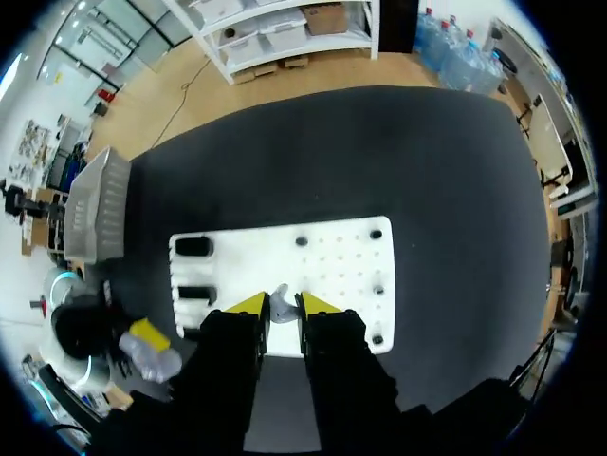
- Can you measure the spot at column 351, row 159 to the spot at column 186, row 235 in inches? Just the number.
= 9.7
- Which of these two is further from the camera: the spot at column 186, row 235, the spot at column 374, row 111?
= spot at column 186, row 235
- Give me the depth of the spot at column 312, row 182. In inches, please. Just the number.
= 9.1
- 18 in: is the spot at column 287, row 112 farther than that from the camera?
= No
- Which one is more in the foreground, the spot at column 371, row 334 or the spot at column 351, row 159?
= spot at column 371, row 334
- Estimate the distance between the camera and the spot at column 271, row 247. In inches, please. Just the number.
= 8.9
